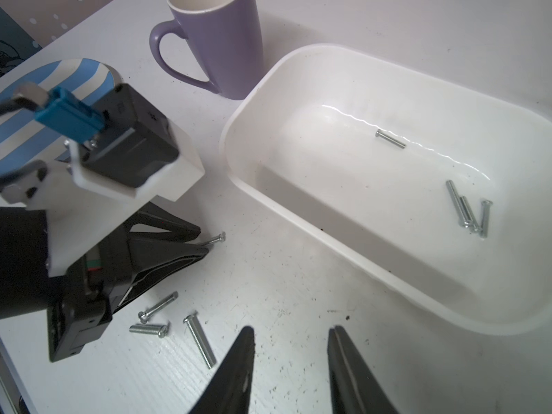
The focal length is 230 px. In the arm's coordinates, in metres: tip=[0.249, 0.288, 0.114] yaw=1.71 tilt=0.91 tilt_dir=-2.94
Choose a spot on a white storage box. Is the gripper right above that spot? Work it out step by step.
White storage box: at (229, 144)
Spot straight below the gripper: (300, 331)
Offset right in the image: about -0.057 m
Offset up in the image: about 0.134 m
Image right, in the arm's axes = (cos(yaw), sin(yaw)) = (cos(1.71), sin(1.71)) = (-0.139, 0.990)
Image up, in the arm's axes = (-sin(yaw), cos(yaw)) = (-0.990, -0.139)
Move = offset right * image right + offset up * image up = -0.057 * (-0.139, 0.990) + 0.134 * (-0.990, -0.139) = (-0.125, -0.075) m
New position = tip + move = (0.249, 0.288) + (-0.125, -0.075) = (0.124, 0.213) m
Distance to move = sqrt((-0.125)^2 + (-0.075)^2) = 0.146 m
Lined up (within 0.02 m)? 0.146 >= 0.02, so no
